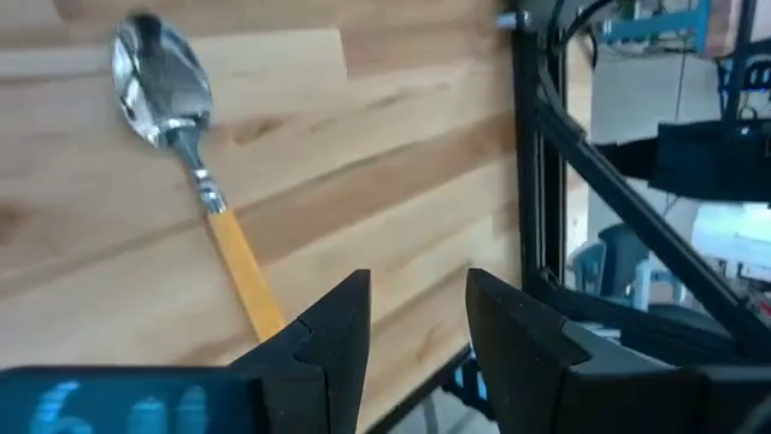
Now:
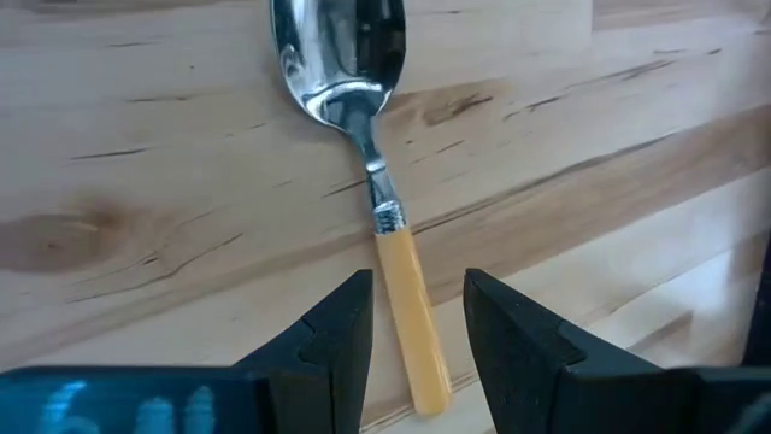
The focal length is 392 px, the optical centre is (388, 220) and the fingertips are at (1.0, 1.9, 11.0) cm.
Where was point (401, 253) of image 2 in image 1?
[230, 230]
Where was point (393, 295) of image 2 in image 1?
[226, 258]
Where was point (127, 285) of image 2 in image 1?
[24, 261]
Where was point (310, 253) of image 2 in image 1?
[162, 233]
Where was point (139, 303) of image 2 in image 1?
[35, 274]
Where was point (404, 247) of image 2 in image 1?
[231, 226]
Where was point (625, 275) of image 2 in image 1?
[412, 236]
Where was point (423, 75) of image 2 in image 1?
[230, 113]
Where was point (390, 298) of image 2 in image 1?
[227, 261]
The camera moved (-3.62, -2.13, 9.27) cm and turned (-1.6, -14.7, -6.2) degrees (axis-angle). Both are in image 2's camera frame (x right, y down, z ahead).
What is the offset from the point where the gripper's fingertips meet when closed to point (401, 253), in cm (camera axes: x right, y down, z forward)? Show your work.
In image 1: (230, 230)
Lens distortion: small
With the camera's turn undone = (230, 230) rotated by (1.6, 14.7, 6.2) degrees = (338, 208)
Parallax in x = 338 − 401 = -63 px
Pixels from centre = 338 − 388 = -50 px
Depth = (focal length × move right − pixels from centre × move ahead) ÷ parallax = (392 × (-3.62) − (-50) × 9.27) ÷ (-63) = (-1419.04 − (-463.5)) ÷ (-63) = -955.54 ÷ (-63) = 15.2 cm
Right of the camera = (x − centre x) × depth ÷ focal length = (401 − 388) × 15.2 ÷ 392 = 0.5 cm
Down from the camera = (y − centre y) × depth ÷ focal length = (253 − 220) × 15.2 ÷ 392 = 1.3 cm
From the fingertips = (right, down, depth) − fingertips = (0.5, 1.3, 15.2) − (1.0, 1.9, 11.0) = (-0.5, -0.6, 4.2) cm
Between the fingers? no
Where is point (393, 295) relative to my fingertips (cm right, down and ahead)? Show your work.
In image 1: (226, 258)
Lens distortion: small
With the camera's turn undone = (226, 258) rotated by (1.6, 14.7, 6.2) degrees = (332, 233)
Parallax in y = 233 − 295 = -62 px
Pixels from centre = 233 − 220 = 13 px
Depth = (focal length × move down − pixels from centre × move ahead) ÷ parallax = (392 × (-2.13) − 13 × 9.27) ÷ (-62) = (-834.96 − 120.51) ÷ (-62) = -955.47 ÷ (-62) = 15.4 cm
Right of the camera = (x − centre x) × depth ÷ focal length = (393 − 388) × 15.4 ÷ 392 = 0.2 cm
Down from the camera = (y − centre y) × depth ÷ focal length = (295 − 220) × 15.4 ÷ 392 = 2.9 cm
From the fingertips = (right, down, depth) − fingertips = (0.2, 2.9, 15.4) − (1.0, 1.9, 11.0) = (-0.8, 1.0, 4.4) cm
Between the fingers? no
